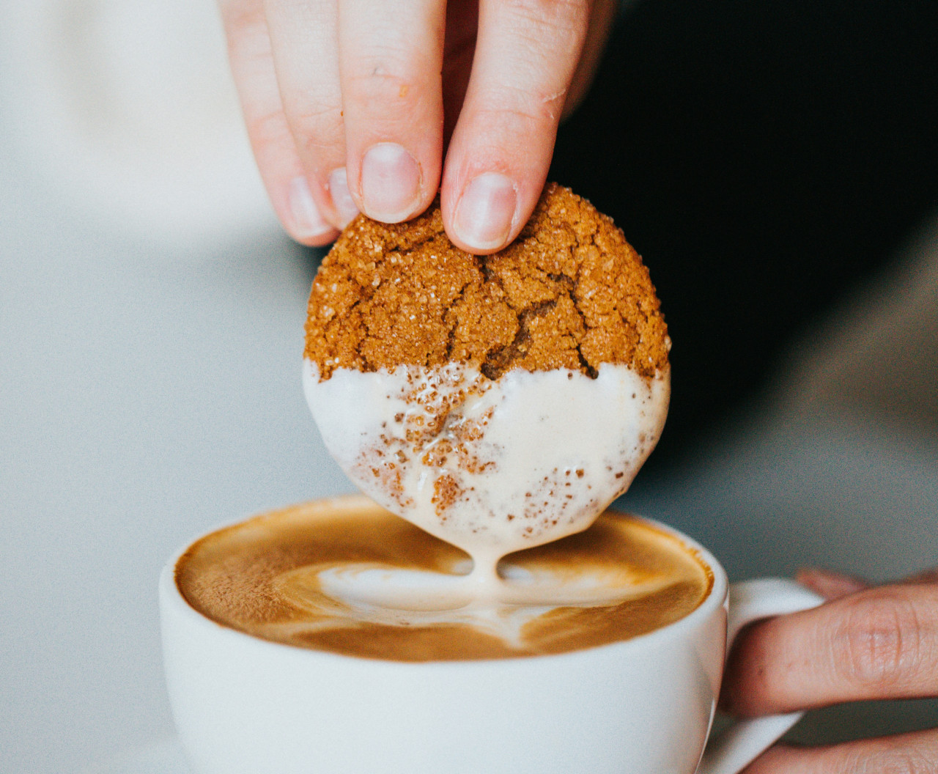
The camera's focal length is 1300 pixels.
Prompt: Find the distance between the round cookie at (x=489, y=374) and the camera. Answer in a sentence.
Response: The depth of the round cookie at (x=489, y=374) is 221mm.

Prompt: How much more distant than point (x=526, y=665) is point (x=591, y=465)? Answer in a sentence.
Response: From the camera, point (x=591, y=465) is more distant than point (x=526, y=665) by 33mm.

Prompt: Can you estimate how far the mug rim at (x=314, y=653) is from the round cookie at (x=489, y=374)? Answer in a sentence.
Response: The vector from the round cookie at (x=489, y=374) to the mug rim at (x=314, y=653) has a length of 57mm.

